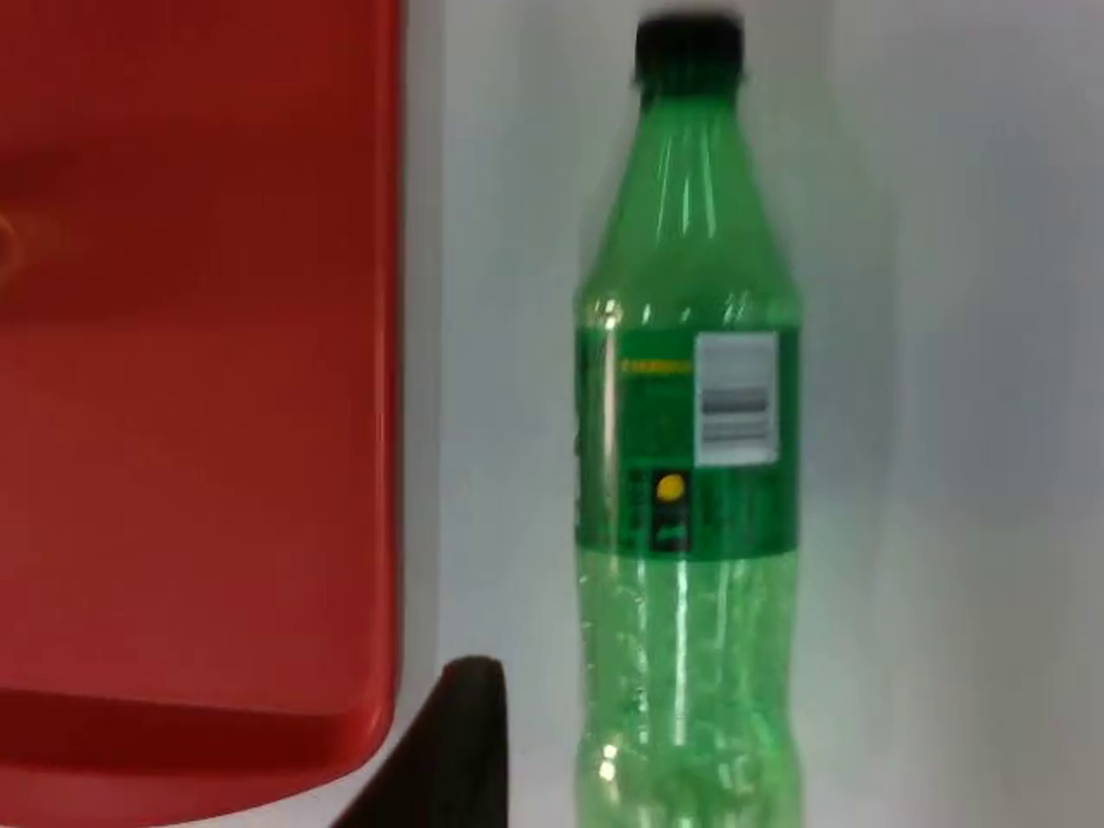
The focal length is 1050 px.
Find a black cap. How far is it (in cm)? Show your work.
Location: (690, 45)
Edges: (635, 61), (742, 52)
Apparent span = sqrt((742 - 635)**2 + (61 - 52)**2) = 107 px
True span ~ 3.0 cm
Depth = focal length * true span / apparent span = 1050 * 3.0 / 107 = 29.4 cm
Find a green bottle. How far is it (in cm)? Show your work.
Location: (690, 468)
Edges: (577, 420), (799, 420)
Apparent span = 799 - 577 = 222 px
True span ~ 6.1 cm
Depth = focal length * true span / apparent span = 1050 * 6.1 / 222 = 28.9 cm
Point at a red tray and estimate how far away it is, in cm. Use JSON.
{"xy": [192, 382], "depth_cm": 36.1}
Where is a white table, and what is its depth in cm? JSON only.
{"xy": [966, 345], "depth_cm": 31.1}
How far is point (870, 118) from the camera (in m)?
0.316
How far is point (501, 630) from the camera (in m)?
0.344
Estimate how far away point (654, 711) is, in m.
0.284
